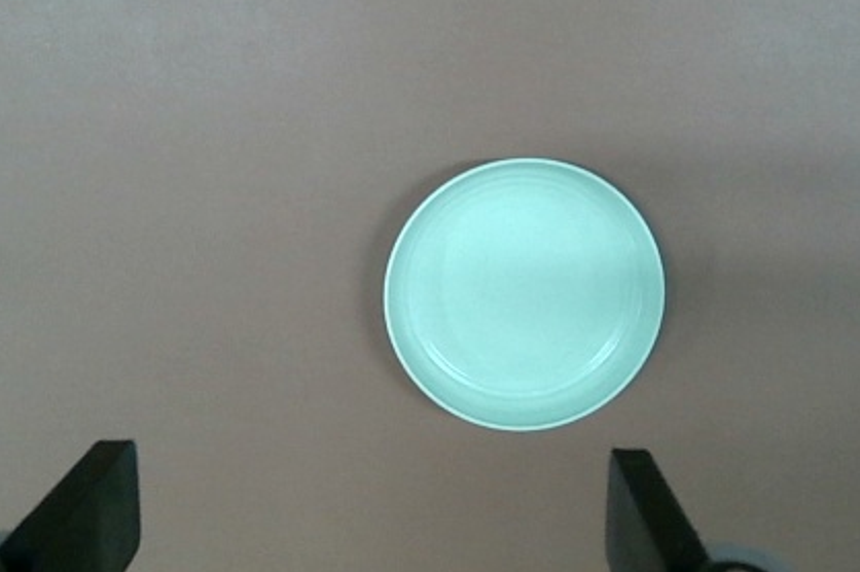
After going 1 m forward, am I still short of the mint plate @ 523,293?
no
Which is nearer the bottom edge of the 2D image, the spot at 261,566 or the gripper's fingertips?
The spot at 261,566 is closer to the bottom edge than the gripper's fingertips.
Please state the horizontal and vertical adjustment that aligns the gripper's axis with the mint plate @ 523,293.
Move the gripper 3 in to the right and 2 in down.
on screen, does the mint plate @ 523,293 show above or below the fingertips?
The mint plate @ 523,293 appears above the fingertips in the photo.
